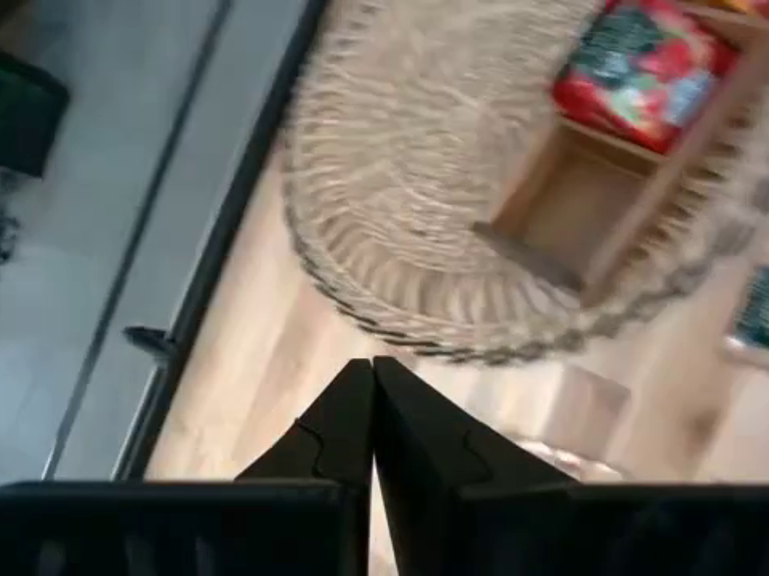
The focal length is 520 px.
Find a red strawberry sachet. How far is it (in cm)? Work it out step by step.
Location: (649, 63)
Endpoints: (585, 35), (697, 112)
Apparent span = √((697 - 585)² + (112 - 35)²) = 136 px
Physical span ≈ 7.2 cm
Depth = focal length × physical span / apparent span = 520 × 7.2 / 136 = 27.5 cm
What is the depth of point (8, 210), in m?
2.644
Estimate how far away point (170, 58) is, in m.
2.063
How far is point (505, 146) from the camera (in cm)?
36.3
